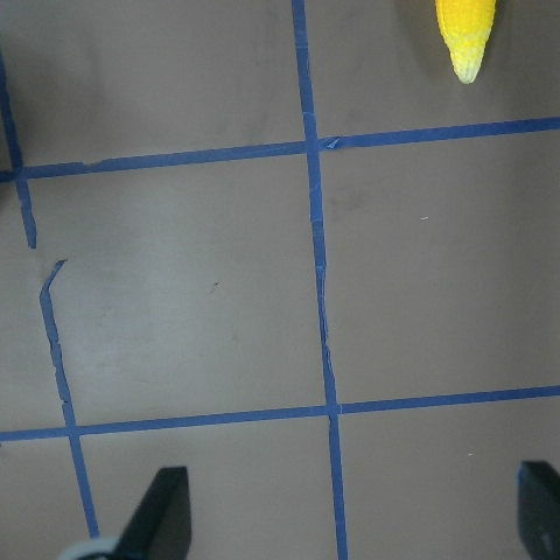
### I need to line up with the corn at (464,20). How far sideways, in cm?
right: 9.6

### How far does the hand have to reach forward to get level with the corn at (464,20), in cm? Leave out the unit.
24.9

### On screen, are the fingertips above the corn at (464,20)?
no

